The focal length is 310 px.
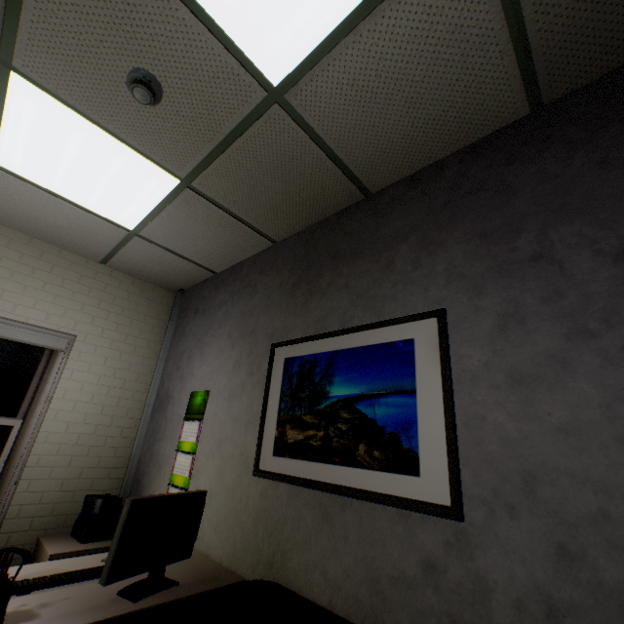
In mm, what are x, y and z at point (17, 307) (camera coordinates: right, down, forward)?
(-2805, -42, 2967)

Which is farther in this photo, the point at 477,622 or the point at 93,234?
the point at 93,234

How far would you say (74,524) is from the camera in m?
2.96

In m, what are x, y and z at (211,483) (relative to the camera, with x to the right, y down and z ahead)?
(-0.75, 1.27, 2.32)

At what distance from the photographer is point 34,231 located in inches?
120

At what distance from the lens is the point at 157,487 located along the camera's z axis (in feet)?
9.19

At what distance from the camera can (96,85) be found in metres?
1.68

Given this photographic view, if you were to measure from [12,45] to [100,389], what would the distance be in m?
2.90

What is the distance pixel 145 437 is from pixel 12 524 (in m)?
1.13

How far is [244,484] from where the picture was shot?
208 centimetres

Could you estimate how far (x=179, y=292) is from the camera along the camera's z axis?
3.96 m

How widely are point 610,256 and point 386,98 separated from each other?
1.24 metres

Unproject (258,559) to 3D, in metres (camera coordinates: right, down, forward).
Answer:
(-0.31, 1.42, 1.79)

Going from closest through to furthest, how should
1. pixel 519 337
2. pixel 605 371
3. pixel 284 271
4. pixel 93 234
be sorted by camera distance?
pixel 605 371
pixel 519 337
pixel 284 271
pixel 93 234

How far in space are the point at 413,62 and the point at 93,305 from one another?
3.66 metres

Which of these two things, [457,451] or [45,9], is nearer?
[457,451]

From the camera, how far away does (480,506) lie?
1191 mm

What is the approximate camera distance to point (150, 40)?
1465 mm

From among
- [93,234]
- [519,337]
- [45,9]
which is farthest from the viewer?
[93,234]

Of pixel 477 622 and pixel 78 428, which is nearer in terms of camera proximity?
pixel 477 622

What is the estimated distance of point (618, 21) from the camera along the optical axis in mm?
1261

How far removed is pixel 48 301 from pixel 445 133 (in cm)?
379

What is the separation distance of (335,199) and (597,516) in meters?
2.11
